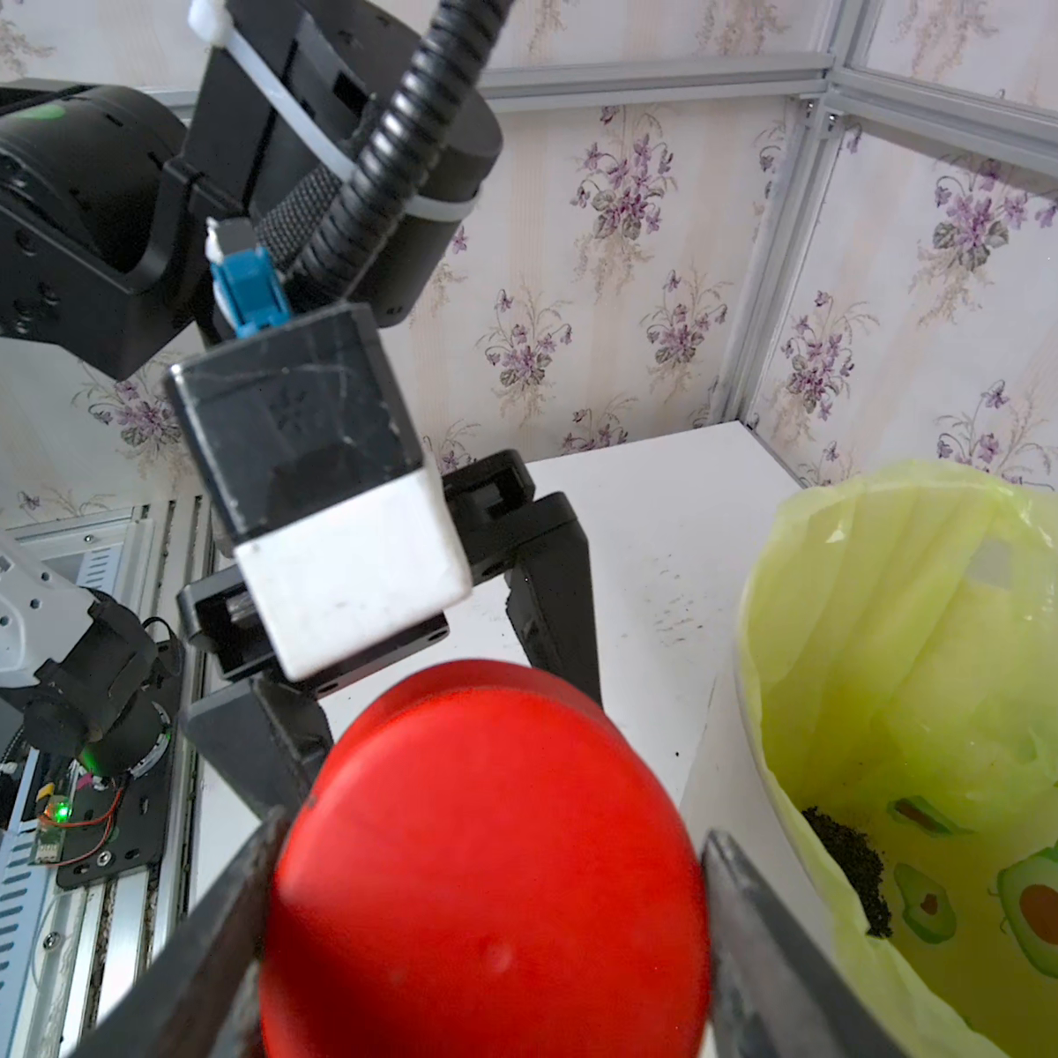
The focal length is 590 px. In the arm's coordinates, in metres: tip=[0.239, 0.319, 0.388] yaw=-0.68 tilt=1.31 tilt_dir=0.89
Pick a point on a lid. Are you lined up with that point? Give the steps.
Lid: at (486, 853)
Where the gripper would land if lowered vertically: (501, 864)
Error right in the image ~ -0.003 m
Error up in the image ~ -0.005 m
Image right, in the arm's axes = (cos(yaw), sin(yaw)) = (cos(-0.68), sin(-0.68)) = (0.778, -0.629)
Image up, in the arm's axes = (-sin(yaw), cos(yaw)) = (0.629, 0.778)
Move = error right * image right + error up * image up = -0.003 * (0.778, -0.629) + (-0.005) * (0.629, 0.778) = (-0.005, -0.002) m
Goal = tip + move = (0.239, 0.319) + (-0.005, -0.002) = (0.234, 0.317) m
Distance to move = sqrt((-0.005)**2 + (-0.002)**2) = 0.005 m
Lined up (within 0.02 m)? 0.005 < 0.02, so yes
